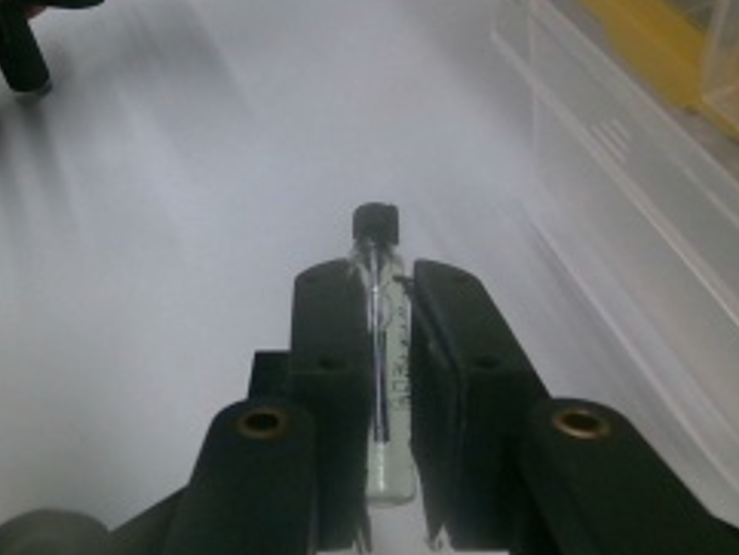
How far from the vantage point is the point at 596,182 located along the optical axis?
0.251 meters

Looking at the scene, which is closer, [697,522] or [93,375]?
[697,522]

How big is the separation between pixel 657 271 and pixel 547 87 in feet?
0.339

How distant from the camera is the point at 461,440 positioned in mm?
73

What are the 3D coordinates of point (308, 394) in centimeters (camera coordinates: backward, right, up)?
(-7.4, -0.7, -1.3)

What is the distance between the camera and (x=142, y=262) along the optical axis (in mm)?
290

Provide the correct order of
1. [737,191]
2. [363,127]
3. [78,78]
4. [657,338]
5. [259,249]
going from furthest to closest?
[78,78]
[363,127]
[259,249]
[657,338]
[737,191]

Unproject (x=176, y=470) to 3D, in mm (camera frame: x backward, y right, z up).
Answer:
(-235, -70, -69)

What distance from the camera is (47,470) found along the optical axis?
24.4cm

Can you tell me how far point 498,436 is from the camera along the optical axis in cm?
7.2

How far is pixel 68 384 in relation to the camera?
10.35 inches

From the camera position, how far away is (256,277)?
0.274 metres

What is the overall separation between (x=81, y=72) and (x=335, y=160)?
7.25 inches

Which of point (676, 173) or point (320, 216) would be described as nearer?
point (676, 173)

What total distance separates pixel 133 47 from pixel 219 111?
0.300 feet

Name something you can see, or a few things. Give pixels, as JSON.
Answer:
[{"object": "small glass vial", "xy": [381, 354]}]

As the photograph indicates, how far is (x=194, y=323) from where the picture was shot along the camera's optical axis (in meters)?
0.268
